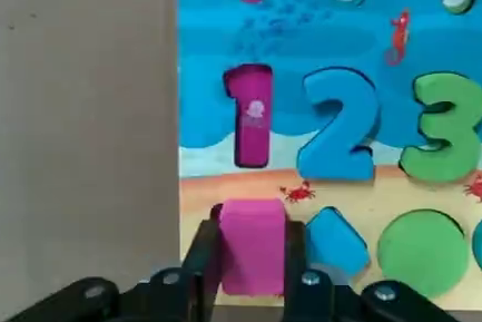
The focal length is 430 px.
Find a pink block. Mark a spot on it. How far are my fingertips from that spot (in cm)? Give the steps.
Where the fingertips would meet: at (254, 244), depth ≈ 15.6 cm
Pink block: at (251, 223), depth ≈ 14.9 cm
Forward = object depth − fingertip depth = 14.9 − 15.6 = -0.7 cm
Right of the fingertips ≈ -0.1 cm
Down from the fingertips ≈ -1.0 cm
Total distance = √(forward² + right² + down²) = √((-0.7)² + (-0.1)² + (-1.0)²) = 1.2 cm
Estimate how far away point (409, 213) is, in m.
0.166
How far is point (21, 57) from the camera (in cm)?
15.5
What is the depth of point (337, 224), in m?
0.163
